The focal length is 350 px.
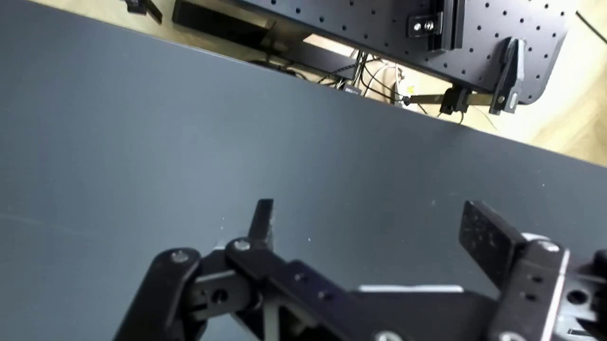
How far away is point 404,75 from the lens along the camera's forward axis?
4.720 feet

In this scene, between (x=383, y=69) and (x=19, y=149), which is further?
(x=383, y=69)

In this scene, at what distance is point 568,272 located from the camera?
0.104 m

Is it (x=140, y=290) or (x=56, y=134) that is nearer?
(x=140, y=290)

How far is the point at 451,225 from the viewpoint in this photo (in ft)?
1.920

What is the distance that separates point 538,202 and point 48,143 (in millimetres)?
762

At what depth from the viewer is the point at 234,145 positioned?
19.49 inches

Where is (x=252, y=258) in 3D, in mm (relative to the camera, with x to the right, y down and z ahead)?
(-16, 27, 108)

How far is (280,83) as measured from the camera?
48.7cm

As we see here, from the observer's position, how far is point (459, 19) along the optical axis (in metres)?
0.461

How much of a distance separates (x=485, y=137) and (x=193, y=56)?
18.05 inches

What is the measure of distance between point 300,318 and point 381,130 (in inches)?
18.42

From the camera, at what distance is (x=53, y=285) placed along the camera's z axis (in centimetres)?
50.0

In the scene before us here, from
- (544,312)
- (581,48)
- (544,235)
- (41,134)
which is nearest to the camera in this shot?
(544,312)

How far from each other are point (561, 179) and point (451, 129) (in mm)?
236

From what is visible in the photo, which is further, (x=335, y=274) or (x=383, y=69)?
(x=383, y=69)

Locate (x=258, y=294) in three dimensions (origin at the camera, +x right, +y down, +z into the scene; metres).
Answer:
(-0.013, 0.035, 0.099)

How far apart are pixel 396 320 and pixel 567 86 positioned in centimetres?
196.8

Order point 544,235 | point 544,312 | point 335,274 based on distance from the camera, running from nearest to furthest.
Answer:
point 544,312 < point 335,274 < point 544,235

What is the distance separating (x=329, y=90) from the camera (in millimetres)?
501

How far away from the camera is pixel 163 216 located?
1.646ft

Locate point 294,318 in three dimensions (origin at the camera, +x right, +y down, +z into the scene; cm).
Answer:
(-0.3, 3.7, 8.8)

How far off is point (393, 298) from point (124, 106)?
1.534 feet
